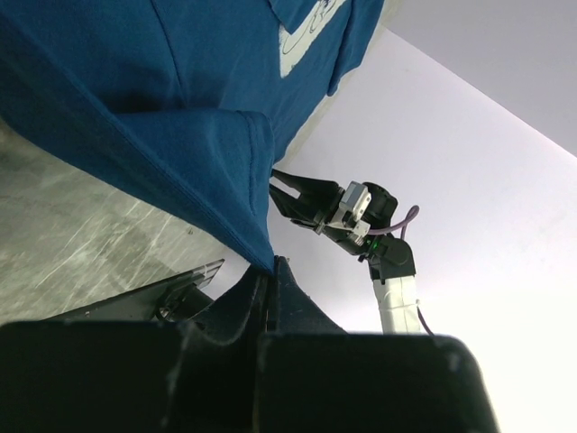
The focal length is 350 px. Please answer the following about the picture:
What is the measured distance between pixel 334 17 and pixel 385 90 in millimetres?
558

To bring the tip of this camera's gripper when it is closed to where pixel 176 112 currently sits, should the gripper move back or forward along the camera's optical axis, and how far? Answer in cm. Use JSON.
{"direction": "forward", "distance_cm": 2.0}

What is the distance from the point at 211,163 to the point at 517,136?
952 millimetres

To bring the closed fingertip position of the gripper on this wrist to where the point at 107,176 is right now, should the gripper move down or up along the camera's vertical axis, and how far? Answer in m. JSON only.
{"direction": "up", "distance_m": 0.034}

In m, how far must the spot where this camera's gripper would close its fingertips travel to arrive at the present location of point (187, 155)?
0.06

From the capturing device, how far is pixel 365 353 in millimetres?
32

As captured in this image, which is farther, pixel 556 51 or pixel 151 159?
pixel 556 51

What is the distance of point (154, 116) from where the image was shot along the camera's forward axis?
0.16 m

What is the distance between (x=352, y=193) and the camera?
0.49 meters

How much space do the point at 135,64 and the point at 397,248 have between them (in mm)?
509

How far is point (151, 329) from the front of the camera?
0.109ft

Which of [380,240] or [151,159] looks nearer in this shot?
[151,159]

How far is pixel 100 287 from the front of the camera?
273 mm

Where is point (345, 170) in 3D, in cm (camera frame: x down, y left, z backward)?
(-11.6, -14.3, -86.2)

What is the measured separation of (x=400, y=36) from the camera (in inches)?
34.87

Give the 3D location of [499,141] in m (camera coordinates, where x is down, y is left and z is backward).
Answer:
(-0.193, -0.530, -0.871)

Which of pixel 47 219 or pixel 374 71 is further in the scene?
pixel 374 71

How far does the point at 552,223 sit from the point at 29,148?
1050mm

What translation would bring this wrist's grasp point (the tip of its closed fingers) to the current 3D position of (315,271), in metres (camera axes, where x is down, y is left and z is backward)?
(0.108, -0.075, -0.700)

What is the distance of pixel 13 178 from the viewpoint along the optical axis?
12.9cm

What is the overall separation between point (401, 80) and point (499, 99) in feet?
0.80

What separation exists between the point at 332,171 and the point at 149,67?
0.73 meters

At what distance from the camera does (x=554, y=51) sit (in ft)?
2.19

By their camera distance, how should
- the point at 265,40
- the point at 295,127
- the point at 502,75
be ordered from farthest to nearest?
the point at 502,75, the point at 295,127, the point at 265,40

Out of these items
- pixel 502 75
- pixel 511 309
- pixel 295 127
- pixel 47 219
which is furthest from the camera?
pixel 511 309

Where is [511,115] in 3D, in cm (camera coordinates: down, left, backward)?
(-25.8, -56.3, -87.6)

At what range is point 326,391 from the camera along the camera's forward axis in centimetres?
3.0
